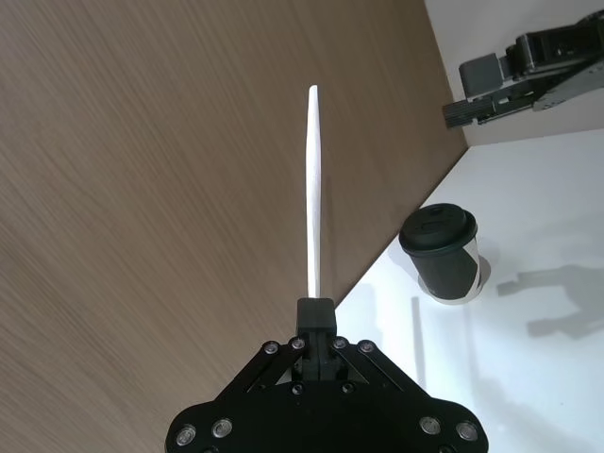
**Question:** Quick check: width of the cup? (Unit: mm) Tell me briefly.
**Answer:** Just about 75 mm.

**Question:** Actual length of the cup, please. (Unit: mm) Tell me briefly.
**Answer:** Roughly 121 mm at its longest.

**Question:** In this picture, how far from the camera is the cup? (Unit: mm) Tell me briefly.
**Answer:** 409 mm.

